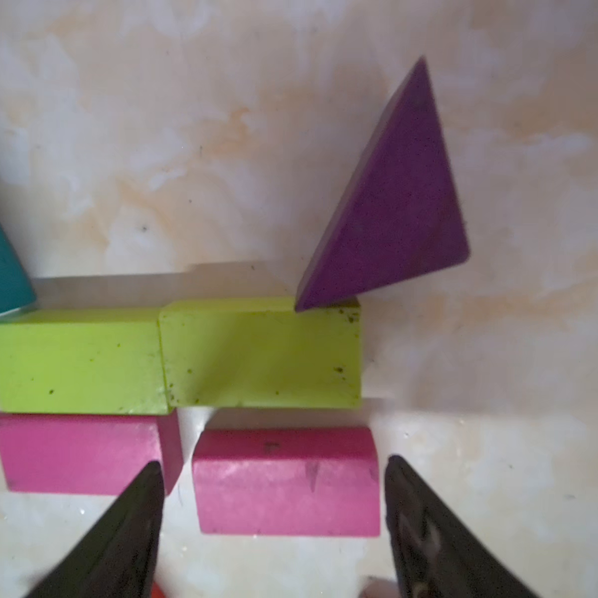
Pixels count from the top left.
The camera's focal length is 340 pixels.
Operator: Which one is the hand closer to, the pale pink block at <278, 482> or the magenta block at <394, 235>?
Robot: the pale pink block
